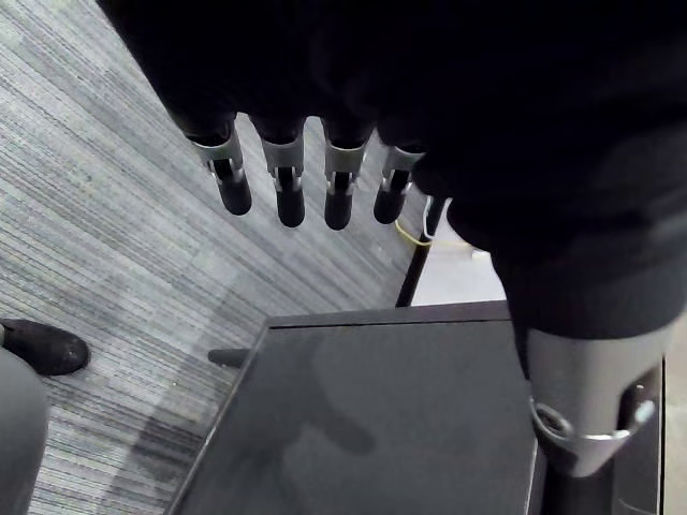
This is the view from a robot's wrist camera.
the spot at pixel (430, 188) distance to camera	6 cm
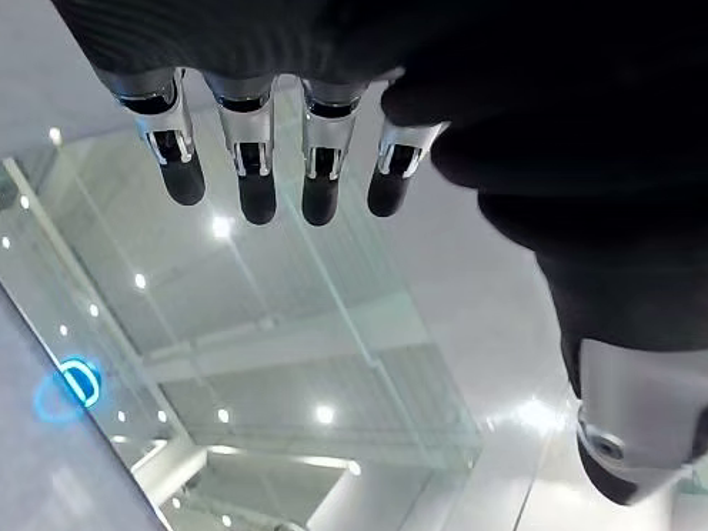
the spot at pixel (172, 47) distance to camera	6 cm
